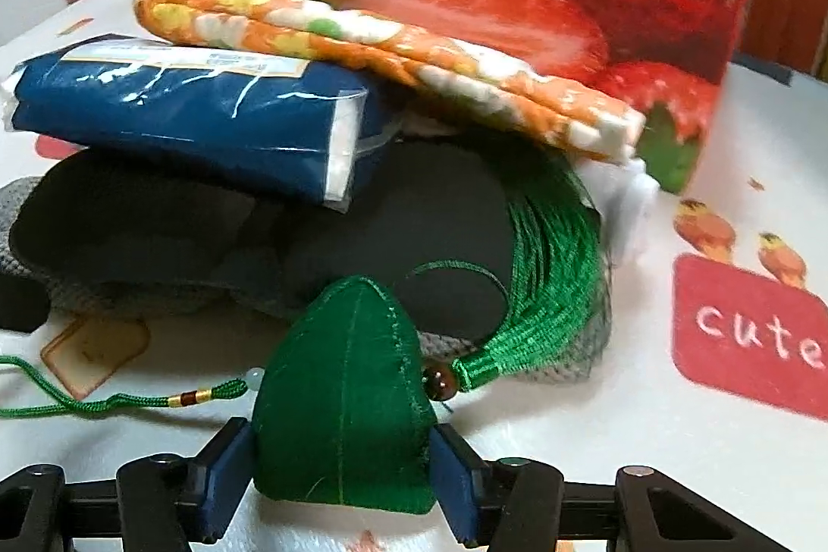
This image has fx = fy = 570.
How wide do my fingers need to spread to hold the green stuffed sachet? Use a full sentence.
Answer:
The width of the green stuffed sachet is 4.3 centimetres.
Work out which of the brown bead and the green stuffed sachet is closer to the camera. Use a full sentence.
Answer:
Comparing the brown bead and the green stuffed sachet, the smaller distance from the camera belongs to the green stuffed sachet.
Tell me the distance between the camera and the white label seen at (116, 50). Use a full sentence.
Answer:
The distance from the camera to the white label seen at (116, 50) comes out to 17.7 centimetres.
